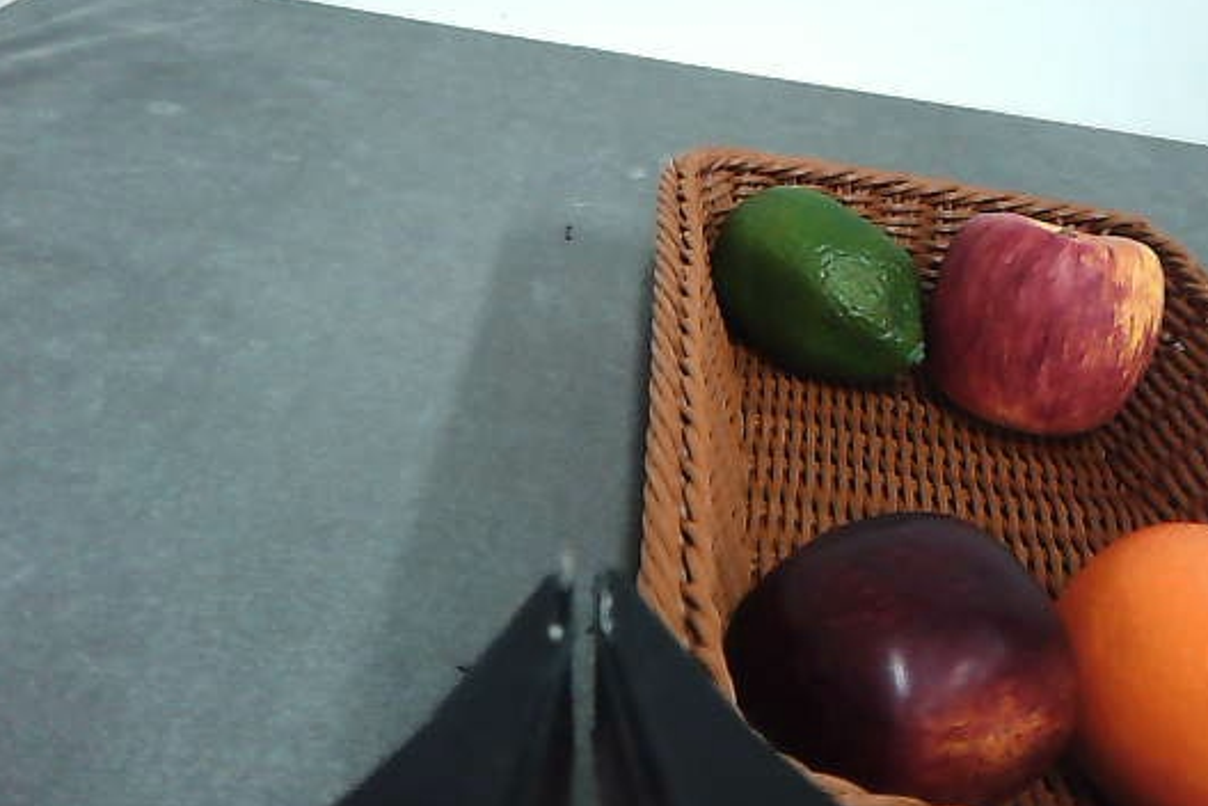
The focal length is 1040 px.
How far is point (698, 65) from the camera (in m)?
0.72
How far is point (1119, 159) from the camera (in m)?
0.68
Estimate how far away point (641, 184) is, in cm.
53.0
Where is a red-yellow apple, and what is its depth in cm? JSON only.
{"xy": [1046, 310], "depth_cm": 32.4}
